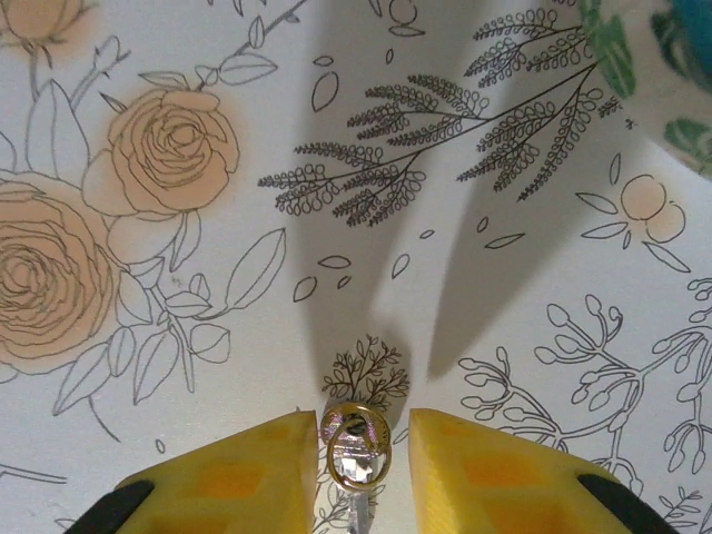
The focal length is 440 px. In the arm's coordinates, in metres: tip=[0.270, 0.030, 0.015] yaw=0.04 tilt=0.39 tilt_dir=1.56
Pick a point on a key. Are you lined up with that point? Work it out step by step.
Key: pixel (354, 473)
Going straight down, the gripper lands at: (364, 431)
Gap right in the picture ≈ -0.003 m
Gap up in the picture ≈ -0.010 m
Picture right, in the arm's axes = (cos(yaw), sin(yaw)) = (cos(0.04), sin(0.04)) = (0.999, 0.040)
Picture up, in the arm's axes = (-sin(yaw), cos(yaw)) = (-0.040, 0.999)
Move = gap right * picture right + gap up * picture up = -0.003 * (0.999, 0.040) + (-0.010) * (-0.040, 0.999) = (-0.003, -0.010) m
New position = tip + move = (0.270, 0.030) + (-0.003, -0.010) = (0.267, 0.020) m
Length of the move = sqrt((-0.003)^2 + (-0.010)^2) = 0.010 m
Lined up (within 0.02 m)? 0.010 < 0.02, so yes
